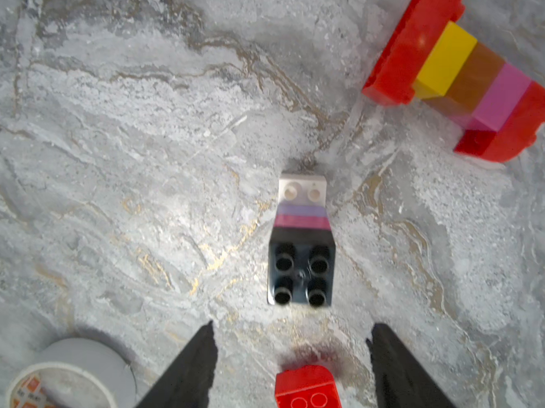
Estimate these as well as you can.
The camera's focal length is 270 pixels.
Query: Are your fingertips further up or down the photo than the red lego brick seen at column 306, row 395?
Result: In the photo, the fingertips appear further up.
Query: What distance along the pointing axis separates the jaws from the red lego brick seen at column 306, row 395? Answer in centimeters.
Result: 6.2 cm in the pointing direction.
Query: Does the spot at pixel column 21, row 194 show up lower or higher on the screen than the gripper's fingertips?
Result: The spot at pixel column 21, row 194 is higher in the photo.
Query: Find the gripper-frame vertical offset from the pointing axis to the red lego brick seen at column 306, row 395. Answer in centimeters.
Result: Shift 14.8 cm down.
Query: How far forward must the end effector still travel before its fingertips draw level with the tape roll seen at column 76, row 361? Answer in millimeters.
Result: Around 67 mm forward.
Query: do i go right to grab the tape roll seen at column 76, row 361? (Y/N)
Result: N
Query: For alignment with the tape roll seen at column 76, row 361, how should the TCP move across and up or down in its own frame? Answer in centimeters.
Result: Go 16.9 cm left and 11.8 cm down.
